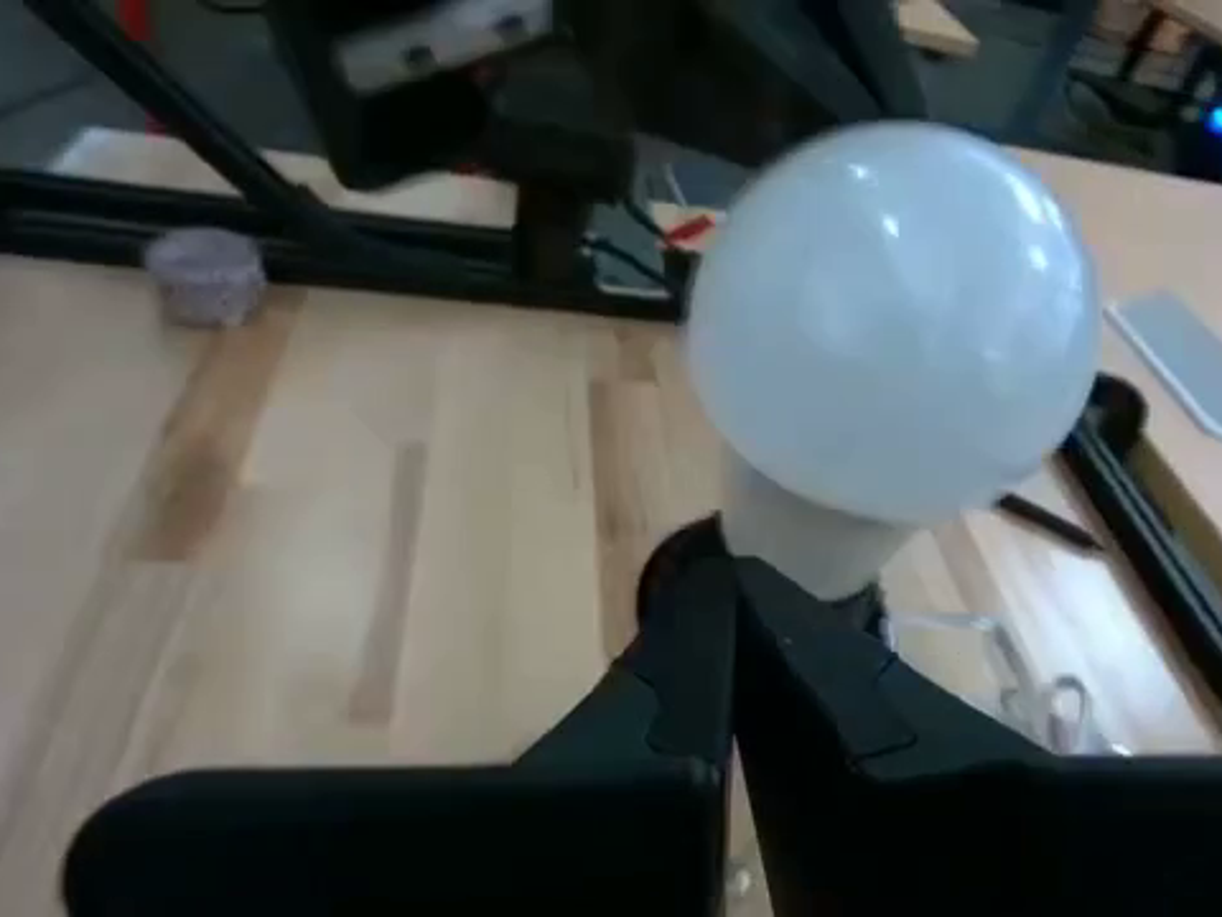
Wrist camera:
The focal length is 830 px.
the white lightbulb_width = 2.1 in.
